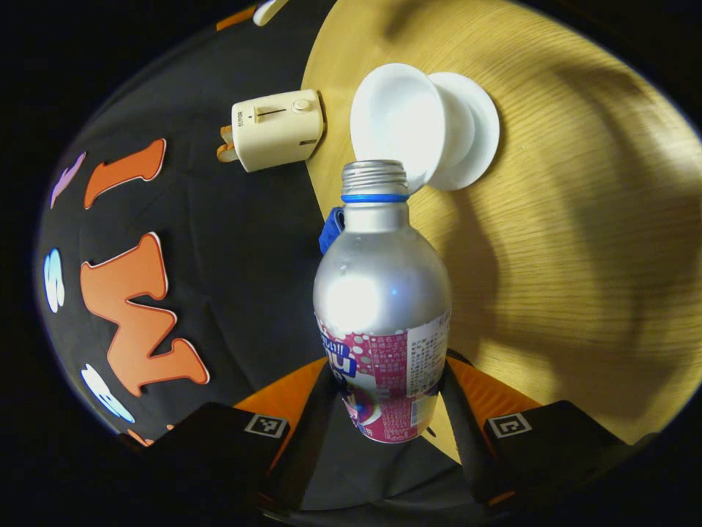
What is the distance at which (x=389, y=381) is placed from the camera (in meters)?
0.086

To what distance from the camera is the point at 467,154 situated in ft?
0.368

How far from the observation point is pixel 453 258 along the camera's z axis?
0.610ft

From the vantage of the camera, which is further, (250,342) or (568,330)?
(250,342)

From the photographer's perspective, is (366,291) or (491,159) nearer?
(366,291)

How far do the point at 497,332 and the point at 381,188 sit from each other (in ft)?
0.535

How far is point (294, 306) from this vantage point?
1.520 ft

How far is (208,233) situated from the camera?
0.429 m

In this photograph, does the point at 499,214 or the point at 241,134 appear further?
the point at 241,134

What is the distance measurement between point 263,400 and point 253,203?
0.484 m

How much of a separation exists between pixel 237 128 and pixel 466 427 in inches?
18.79

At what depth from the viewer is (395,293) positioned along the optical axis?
3.06 inches

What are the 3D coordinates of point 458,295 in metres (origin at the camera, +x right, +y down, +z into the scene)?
(0.096, 0.033, 0.194)

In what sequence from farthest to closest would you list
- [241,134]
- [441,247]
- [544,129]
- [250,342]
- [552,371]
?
[250,342], [241,134], [441,247], [552,371], [544,129]

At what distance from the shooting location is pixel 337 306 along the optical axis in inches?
3.33

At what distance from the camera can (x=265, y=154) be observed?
0.382 meters

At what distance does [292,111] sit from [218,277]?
0.378 m

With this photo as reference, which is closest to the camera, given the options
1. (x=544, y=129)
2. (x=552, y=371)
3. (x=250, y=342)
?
(x=544, y=129)

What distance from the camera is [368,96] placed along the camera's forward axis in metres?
0.128

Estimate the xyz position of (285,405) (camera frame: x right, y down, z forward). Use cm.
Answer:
(-3.1, 6.9, 8.2)

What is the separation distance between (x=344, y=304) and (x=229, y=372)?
46.2 centimetres

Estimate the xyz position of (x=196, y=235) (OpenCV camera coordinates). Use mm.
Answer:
(-335, -68, 419)

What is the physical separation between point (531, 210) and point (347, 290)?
0.391 feet
